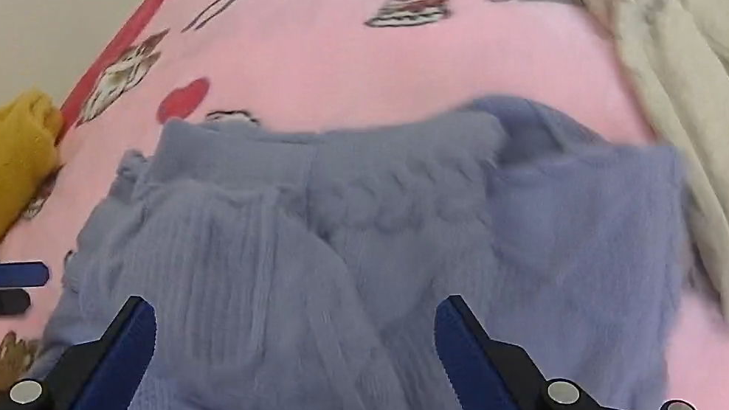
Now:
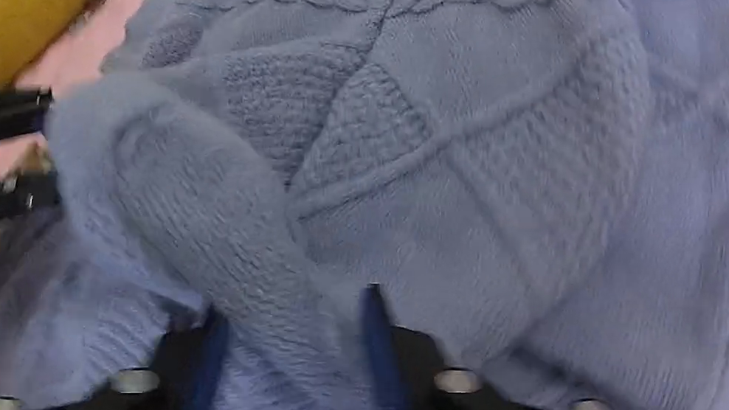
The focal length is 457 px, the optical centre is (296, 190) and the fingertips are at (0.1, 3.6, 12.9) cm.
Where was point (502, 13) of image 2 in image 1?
[383, 236]
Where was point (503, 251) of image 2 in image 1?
out of view
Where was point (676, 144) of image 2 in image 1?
[531, 327]
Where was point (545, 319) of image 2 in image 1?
out of view
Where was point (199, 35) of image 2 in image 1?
[145, 253]
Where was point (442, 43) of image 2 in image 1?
[336, 265]
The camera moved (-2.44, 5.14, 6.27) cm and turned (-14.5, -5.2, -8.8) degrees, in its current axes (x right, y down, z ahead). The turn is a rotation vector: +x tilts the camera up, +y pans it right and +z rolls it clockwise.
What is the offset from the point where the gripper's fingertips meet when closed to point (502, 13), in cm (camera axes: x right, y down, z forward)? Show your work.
Match in image 1: (383, 236)
Lens distortion: too large to triangulate
Depth by eye ≈ 17.8 cm
Right of the camera ≈ 9.2 cm
Down from the camera ≈ -7.9 cm
Offset = (right, down, depth) - fingertips = (9.2, -7.9, 17.8) - (0.1, 3.6, 12.9) = (9.1, -11.5, 4.9) cm
Is that point where the fingertips would close? no
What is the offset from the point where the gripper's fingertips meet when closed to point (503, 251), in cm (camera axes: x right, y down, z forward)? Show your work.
Match in image 1: out of view, so can't triangulate
Depth by eye ≈ 15.3 cm
Right of the camera ≈ 7.5 cm
Down from the camera ≈ 2.3 cm
Offset = (right, down, depth) - fingertips = (7.5, 2.3, 15.3) - (0.1, 3.6, 12.9) = (7.4, -1.3, 2.4) cm
Is that point where the fingertips would close? no
